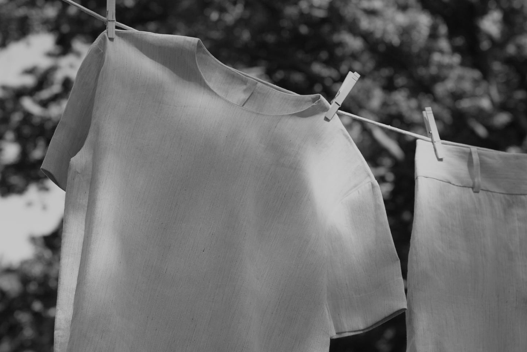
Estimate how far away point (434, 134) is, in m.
2.354
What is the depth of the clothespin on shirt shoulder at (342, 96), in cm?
217.2
